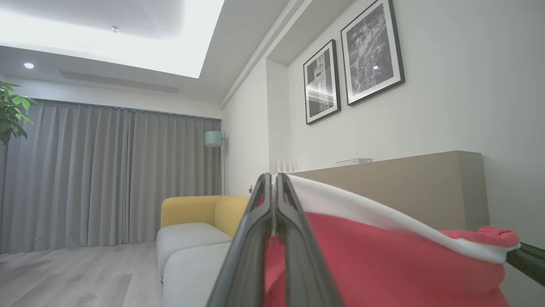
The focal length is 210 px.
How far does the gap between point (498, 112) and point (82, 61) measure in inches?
155.59

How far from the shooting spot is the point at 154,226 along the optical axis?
322.4 cm

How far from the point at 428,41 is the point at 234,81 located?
8.443ft

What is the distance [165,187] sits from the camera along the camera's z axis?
11.119 feet

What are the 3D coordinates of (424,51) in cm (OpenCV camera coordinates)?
(85.1, -62.2, 113.1)

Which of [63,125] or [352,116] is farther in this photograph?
[63,125]

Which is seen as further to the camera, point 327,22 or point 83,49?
point 83,49

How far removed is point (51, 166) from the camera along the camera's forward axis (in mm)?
2785

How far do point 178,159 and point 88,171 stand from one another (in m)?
1.246

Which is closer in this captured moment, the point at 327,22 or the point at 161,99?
the point at 327,22

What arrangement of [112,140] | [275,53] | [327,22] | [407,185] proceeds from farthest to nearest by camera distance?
[112,140], [275,53], [327,22], [407,185]

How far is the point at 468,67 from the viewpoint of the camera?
949 mm

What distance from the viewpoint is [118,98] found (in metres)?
3.234

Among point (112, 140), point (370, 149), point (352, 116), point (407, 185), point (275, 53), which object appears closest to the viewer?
point (407, 185)

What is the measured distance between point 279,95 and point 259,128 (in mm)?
427

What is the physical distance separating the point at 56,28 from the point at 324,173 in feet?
10.408

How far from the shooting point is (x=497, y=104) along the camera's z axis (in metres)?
0.856

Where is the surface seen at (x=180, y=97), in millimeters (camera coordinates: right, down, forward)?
(-1650, -1169, 3677)

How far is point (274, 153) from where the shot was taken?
2.152 metres

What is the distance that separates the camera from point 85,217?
2862 mm

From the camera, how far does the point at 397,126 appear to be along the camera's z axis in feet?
4.132

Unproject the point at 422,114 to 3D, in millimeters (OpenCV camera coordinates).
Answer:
(832, -271, 1138)

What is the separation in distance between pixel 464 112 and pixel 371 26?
34.49 inches
